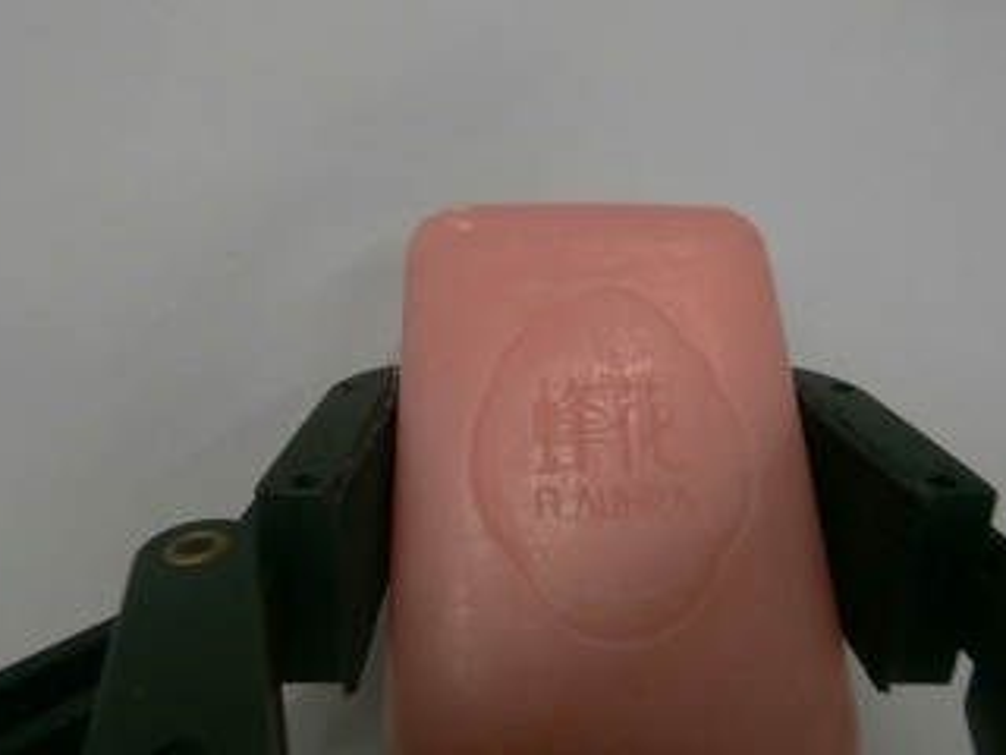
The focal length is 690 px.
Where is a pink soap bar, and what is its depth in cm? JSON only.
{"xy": [614, 624], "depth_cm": 7.1}
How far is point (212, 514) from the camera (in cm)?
10.6
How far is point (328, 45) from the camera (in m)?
0.144
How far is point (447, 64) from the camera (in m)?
0.143
